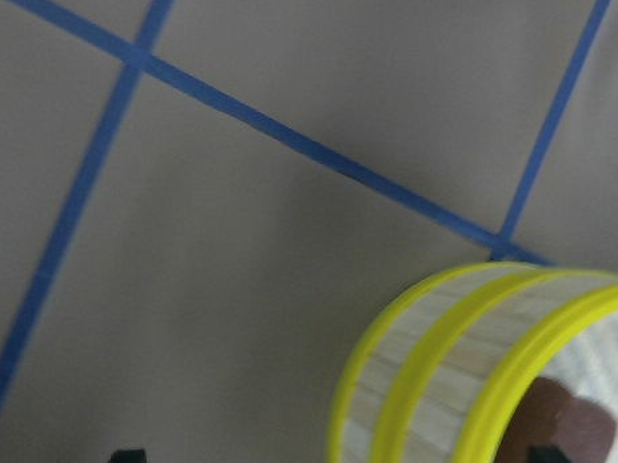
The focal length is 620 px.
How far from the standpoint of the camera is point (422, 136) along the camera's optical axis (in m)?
0.373

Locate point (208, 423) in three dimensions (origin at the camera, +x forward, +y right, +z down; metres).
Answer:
(0.331, -0.054, 0.104)

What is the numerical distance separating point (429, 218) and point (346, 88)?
0.304 ft

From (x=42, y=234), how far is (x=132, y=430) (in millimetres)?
111

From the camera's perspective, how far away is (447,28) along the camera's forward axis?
377mm

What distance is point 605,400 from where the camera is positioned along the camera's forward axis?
12.48 inches

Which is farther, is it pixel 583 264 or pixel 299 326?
pixel 583 264

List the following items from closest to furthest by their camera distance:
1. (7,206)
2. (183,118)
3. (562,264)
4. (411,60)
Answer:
(7,206)
(183,118)
(411,60)
(562,264)

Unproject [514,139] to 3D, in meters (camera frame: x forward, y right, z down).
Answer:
(0.398, 0.130, -0.058)

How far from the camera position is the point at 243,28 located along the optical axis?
0.331 m

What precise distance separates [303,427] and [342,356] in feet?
0.150

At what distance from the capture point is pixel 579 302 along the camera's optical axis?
0.891ft

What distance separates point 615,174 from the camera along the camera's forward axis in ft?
1.405

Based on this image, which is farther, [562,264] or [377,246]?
[562,264]

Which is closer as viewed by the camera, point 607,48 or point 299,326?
point 299,326

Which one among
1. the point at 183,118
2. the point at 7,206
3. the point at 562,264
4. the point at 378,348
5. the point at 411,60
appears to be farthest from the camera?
the point at 562,264

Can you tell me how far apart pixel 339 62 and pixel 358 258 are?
4.43 inches

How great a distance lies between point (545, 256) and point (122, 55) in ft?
0.946

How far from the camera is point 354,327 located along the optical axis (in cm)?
36.1

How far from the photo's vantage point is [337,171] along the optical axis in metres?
0.354

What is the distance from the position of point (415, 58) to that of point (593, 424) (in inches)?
8.64

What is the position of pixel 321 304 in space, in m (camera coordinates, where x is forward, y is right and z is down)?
(0.353, 0.007, 0.042)

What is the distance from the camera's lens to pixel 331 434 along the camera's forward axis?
0.349 m
